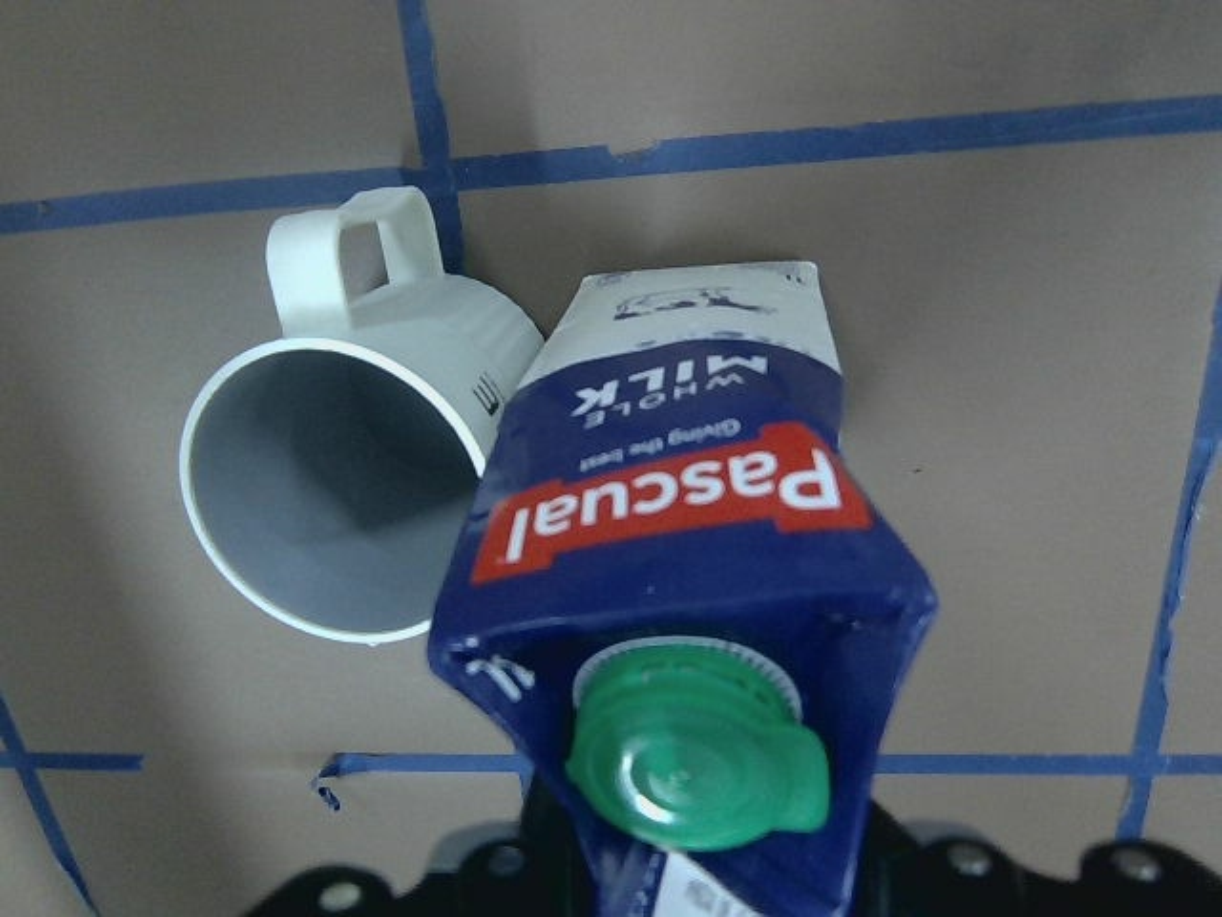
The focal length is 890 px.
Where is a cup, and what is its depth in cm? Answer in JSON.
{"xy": [337, 444], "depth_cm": 28.6}
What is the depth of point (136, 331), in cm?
31.4
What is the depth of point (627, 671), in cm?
11.6
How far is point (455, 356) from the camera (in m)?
0.23
